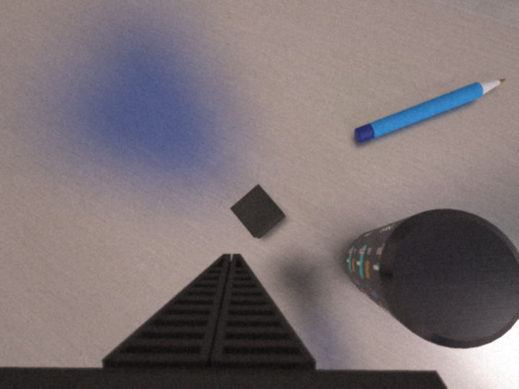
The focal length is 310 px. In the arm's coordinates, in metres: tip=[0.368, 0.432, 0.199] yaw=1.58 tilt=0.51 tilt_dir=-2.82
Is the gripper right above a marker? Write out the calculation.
Marker: pixel (424, 110)
Going straight down, the gripper lands at: (272, 259)
Gap right in the image ≈ 0.123 m
Gap up in the image ≈ 0.120 m
Image right, in the arm's axes = (cos(yaw), sin(yaw)) = (cos(1.58), sin(1.58)) = (-0.009, 1.000)
Image up, in the arm's axes = (-sin(yaw), cos(yaw)) = (-1.000, -0.009)
Move = gap right × image right + gap up × image up = 0.123 × (-0.009, 1.000) + 0.120 × (-1.000, -0.009) = (-0.121, 0.122) m
Goal = tip + move = (0.368, 0.432) + (-0.121, 0.122) = (0.247, 0.554) m
Distance to move = √((-0.121)² + 0.122²) = 0.172 m
Lined up (within 0.02 m)? 0.172 ≥ 0.02, so no
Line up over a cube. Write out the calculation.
Cube: pixel (257, 212)
Going straight down, the gripper lands at: (272, 259)
Gap right in the image ≈ -0.009 m
Gap up in the image ≈ 0.036 m
Image right, in the arm's axes = (cos(yaw), sin(yaw)) = (cos(1.58), sin(1.58)) = (-0.009, 1.000)
Image up, in the arm's axes = (-sin(yaw), cos(yaw)) = (-1.000, -0.009)
Move = gap right × image right + gap up × image up = -0.009 × (-0.009, 1.000) + 0.036 × (-1.000, -0.009) = (-0.036, -0.009) m
Goal = tip + move = (0.368, 0.432) + (-0.036, -0.009) = (0.332, 0.423) m
Distance to move = √((-0.036)² + (-0.009)²) = 0.037 m
Lined up already (within 0.02 m)? 0.037 ≥ 0.02, so no
